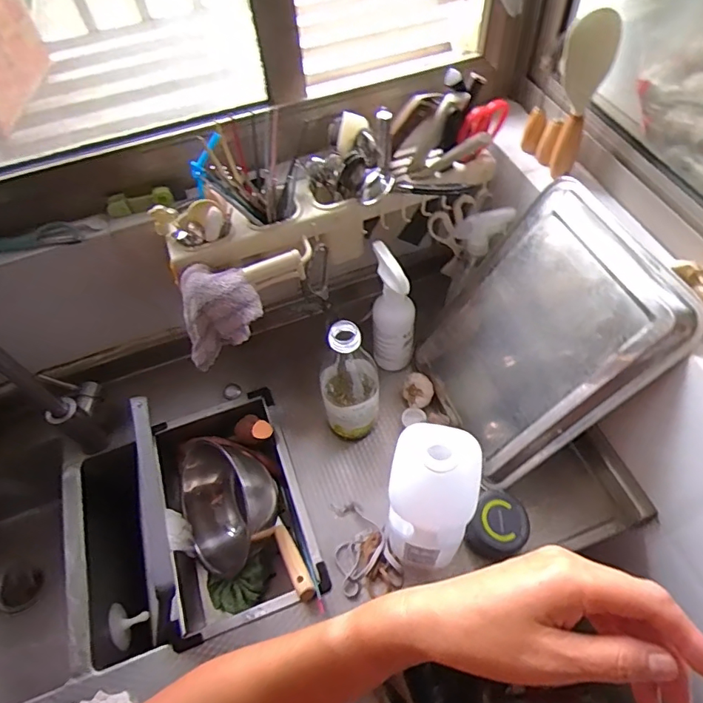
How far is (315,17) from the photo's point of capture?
48.18 inches

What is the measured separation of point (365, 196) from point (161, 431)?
1.679 feet

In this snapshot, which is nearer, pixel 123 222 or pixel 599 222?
pixel 599 222

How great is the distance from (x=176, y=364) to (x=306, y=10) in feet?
3.013

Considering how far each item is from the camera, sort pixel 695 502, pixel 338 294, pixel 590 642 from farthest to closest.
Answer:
1. pixel 338 294
2. pixel 695 502
3. pixel 590 642

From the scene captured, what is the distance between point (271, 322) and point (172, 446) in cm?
27.6

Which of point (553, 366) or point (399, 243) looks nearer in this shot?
point (553, 366)

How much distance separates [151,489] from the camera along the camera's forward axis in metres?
0.688

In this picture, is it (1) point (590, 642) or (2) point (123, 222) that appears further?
(2) point (123, 222)

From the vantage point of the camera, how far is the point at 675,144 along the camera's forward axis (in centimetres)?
64.7

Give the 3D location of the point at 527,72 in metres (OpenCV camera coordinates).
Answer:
(0.281, -0.445, 0.792)

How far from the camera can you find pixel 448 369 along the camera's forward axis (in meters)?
0.841

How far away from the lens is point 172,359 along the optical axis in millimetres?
906

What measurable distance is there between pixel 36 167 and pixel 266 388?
18.51 inches

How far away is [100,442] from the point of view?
0.843 meters

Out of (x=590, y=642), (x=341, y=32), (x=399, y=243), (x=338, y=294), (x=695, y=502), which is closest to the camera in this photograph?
(x=590, y=642)

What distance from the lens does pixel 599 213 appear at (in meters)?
0.655

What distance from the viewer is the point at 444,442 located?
22.11 inches

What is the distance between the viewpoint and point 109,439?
0.848 metres

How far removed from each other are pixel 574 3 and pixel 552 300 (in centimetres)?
41.1

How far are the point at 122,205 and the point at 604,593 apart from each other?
76.3 cm

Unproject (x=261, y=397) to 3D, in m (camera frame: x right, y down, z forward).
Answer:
(-0.156, 0.080, 0.866)

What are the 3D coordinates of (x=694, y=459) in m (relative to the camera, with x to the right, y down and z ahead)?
(0.412, 0.130, 0.597)
